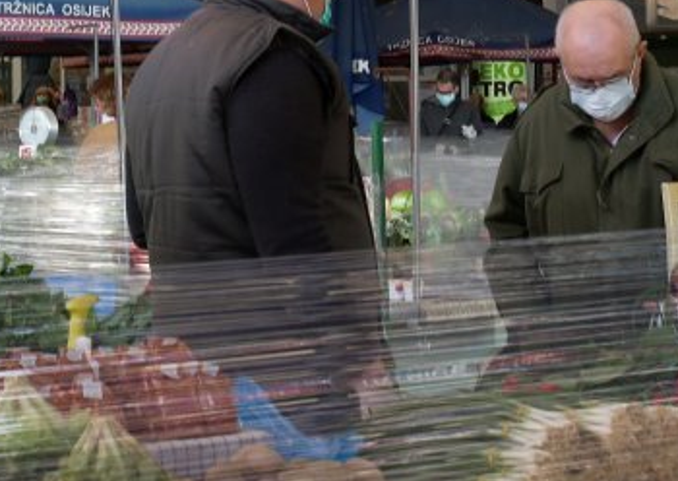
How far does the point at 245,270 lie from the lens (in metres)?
2.94

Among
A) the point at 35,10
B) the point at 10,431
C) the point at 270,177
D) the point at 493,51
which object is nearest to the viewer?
the point at 10,431

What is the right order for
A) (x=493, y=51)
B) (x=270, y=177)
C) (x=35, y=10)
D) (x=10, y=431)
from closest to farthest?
(x=10, y=431) < (x=270, y=177) < (x=35, y=10) < (x=493, y=51)

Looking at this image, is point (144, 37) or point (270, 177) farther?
point (144, 37)

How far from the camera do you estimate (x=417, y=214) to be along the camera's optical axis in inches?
218

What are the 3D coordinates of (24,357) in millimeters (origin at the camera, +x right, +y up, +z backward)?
(-459, -171, -2549)

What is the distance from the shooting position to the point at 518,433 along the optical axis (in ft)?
9.41

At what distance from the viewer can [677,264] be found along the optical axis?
11.2 feet

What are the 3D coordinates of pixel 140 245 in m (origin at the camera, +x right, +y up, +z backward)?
(-0.45, -0.01, -3.97)

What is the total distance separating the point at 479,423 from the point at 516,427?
60mm

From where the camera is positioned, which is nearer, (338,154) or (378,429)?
(378,429)

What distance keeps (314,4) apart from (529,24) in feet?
38.2

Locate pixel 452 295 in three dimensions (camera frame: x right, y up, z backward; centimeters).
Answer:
(20, -10, -311)

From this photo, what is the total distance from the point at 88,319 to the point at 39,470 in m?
0.38

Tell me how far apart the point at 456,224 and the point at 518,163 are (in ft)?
5.97

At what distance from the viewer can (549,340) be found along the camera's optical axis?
3106 mm

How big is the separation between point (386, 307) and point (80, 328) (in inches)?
21.4

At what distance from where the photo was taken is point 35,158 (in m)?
7.58

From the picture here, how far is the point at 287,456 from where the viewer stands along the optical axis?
106 inches

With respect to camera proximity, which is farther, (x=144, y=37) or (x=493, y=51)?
(x=493, y=51)

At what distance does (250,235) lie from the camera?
342 cm

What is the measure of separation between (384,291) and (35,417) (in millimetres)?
758

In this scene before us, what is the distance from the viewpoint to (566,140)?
168 inches
